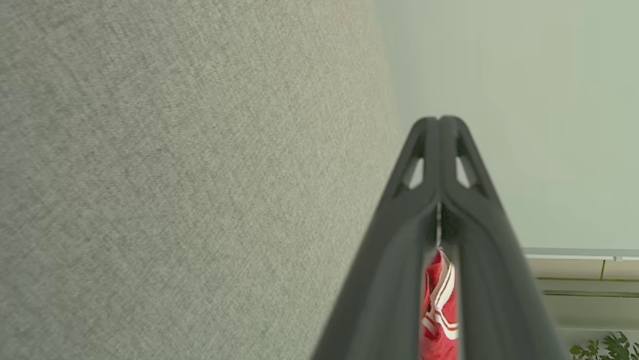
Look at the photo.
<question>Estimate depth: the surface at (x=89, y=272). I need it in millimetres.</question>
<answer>162mm</answer>
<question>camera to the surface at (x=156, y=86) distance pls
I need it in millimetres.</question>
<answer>170mm</answer>
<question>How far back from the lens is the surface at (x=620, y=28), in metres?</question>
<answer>0.572m</answer>
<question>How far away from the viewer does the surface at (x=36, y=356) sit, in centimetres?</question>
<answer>15.4cm</answer>
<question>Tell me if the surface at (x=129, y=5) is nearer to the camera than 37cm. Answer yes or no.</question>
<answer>yes</answer>
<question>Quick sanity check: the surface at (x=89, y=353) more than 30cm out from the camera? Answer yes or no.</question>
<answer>no</answer>
